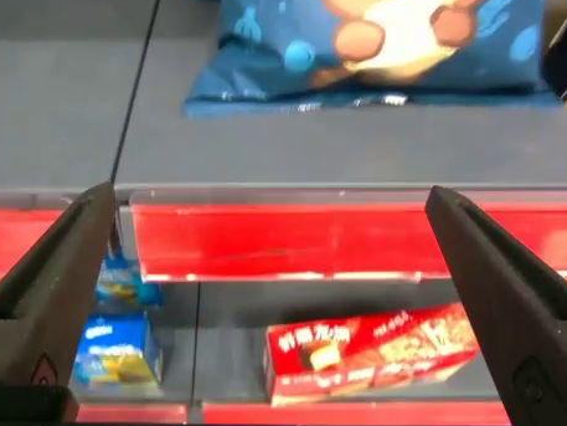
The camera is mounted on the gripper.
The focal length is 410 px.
Operator: From where this photo was taken, how far away is the point at (527, 36) in centimetres?
Robot: 20.5 centimetres
Operator: Depth check: is the point at (550, 391) in front of the point at (232, 216) from the camera's point of view?
Robot: Yep
Operator: What is the depth value of the point at (97, 72) in centimetres?
Robot: 23.8 centimetres
Operator: how far apart the point at (550, 391) and the point at (527, 36)
Give it in centimetres.
Robot: 18.8 centimetres
